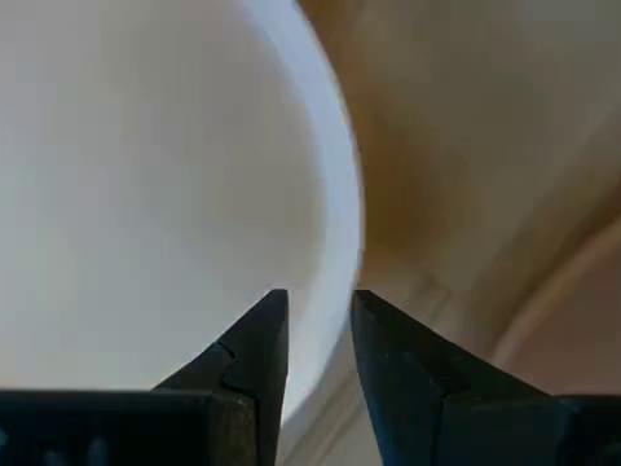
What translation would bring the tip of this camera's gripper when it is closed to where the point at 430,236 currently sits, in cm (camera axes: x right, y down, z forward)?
(3.0, -1.9, 1.2)

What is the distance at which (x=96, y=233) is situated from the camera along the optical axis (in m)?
0.140

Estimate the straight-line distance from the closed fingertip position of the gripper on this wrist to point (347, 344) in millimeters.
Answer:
31

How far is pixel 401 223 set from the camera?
0.401 feet

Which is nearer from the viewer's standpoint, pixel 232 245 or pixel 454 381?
pixel 454 381

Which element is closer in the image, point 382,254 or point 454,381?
point 454,381

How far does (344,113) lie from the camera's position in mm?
115

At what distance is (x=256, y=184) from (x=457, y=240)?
0.196 ft

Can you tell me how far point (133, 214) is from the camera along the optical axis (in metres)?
0.135

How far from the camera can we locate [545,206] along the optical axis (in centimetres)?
11.4

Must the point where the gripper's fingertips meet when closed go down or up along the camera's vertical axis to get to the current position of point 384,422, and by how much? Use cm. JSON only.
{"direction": "down", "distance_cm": 1.8}

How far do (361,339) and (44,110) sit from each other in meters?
0.122

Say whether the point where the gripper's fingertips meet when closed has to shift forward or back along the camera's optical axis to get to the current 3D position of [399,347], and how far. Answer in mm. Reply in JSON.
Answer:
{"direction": "back", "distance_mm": 33}

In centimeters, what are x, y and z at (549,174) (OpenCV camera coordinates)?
(6.2, -1.5, 11.2)

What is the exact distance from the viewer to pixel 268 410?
0.069 metres

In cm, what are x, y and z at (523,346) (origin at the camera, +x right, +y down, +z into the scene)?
(6.2, 3.3, 12.5)

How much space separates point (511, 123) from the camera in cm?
11.0

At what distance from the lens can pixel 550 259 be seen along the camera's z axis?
0.117 metres

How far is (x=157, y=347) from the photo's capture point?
147 millimetres

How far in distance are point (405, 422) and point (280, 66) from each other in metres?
0.092

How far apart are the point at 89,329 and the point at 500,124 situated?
15.1cm

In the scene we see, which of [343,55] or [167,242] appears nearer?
[343,55]

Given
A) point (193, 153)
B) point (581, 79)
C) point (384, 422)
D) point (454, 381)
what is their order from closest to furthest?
point (454, 381) < point (384, 422) < point (581, 79) < point (193, 153)

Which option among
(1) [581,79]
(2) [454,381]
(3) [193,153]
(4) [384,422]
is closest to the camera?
(2) [454,381]

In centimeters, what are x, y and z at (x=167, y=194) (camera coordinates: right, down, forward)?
(-4.6, -1.2, 13.1)

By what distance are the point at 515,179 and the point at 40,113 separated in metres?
0.146

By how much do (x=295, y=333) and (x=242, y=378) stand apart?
0.073 m
